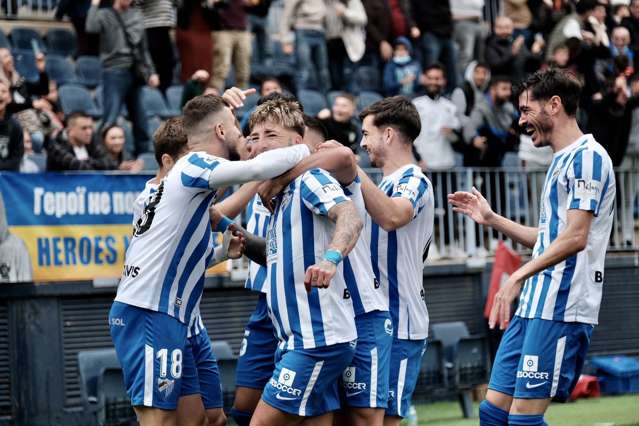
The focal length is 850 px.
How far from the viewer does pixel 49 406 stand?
8265 mm

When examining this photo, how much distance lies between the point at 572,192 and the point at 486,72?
813 cm

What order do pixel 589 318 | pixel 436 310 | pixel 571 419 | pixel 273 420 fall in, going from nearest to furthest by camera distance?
1. pixel 273 420
2. pixel 589 318
3. pixel 571 419
4. pixel 436 310

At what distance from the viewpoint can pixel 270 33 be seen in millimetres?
16348

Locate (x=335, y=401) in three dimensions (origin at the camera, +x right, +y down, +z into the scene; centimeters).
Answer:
(9, 102, 457)

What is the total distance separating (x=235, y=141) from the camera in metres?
5.01

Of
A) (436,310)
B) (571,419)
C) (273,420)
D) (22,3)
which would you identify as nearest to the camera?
(273,420)

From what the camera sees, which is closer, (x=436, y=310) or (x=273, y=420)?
(x=273, y=420)

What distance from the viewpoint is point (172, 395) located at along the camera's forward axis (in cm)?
485

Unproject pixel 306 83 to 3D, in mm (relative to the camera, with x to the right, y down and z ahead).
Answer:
(-217, -2084, 13634)

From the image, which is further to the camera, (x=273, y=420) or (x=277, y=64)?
(x=277, y=64)

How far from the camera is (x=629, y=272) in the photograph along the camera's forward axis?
12128 millimetres

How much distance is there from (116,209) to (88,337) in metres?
1.33

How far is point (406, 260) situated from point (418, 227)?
24 centimetres

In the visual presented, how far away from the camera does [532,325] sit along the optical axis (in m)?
5.04

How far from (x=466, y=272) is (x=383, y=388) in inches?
253

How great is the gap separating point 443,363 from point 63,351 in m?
4.09

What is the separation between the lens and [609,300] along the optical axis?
1193 centimetres

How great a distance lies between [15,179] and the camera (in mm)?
8227

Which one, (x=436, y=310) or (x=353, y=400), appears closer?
(x=353, y=400)

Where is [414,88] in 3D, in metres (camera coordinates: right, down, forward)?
(1.51, -1.98, 13.50)

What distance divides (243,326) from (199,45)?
180 inches

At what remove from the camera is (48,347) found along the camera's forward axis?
8.36 metres
